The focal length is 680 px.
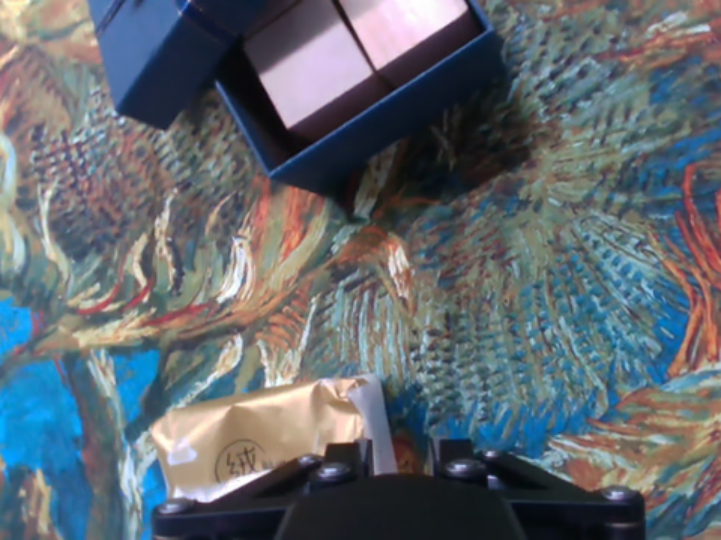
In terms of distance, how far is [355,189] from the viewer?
1.453ft

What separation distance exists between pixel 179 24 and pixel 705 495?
38.9cm

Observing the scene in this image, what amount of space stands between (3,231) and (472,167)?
1.152 feet

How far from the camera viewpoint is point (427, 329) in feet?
1.383

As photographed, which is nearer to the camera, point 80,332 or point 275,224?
point 275,224

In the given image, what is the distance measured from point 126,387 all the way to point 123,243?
101 millimetres

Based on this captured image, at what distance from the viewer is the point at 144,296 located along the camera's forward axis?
489 millimetres

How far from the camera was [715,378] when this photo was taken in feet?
1.230

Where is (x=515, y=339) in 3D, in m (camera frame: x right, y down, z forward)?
(0.095, 0.043, 0.411)

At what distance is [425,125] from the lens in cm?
42.8

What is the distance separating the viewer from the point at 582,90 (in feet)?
1.315

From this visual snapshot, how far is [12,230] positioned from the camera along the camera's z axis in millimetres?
523

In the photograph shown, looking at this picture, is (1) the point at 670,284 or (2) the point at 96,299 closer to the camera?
(1) the point at 670,284

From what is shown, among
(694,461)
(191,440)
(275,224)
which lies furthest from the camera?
(275,224)

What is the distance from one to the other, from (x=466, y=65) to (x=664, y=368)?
0.208 m

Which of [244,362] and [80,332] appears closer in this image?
[244,362]

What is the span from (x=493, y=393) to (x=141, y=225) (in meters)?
0.269

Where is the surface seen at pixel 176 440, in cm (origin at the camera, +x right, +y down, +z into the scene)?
(-10.9, 10.1, 41.6)

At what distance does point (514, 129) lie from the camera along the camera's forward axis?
41.2cm

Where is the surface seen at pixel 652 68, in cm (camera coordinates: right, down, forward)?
(17.2, -11.9, 38.9)

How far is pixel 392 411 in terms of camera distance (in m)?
0.433

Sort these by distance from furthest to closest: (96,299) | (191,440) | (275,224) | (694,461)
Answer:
(96,299), (275,224), (191,440), (694,461)

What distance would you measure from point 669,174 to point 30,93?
0.449 m
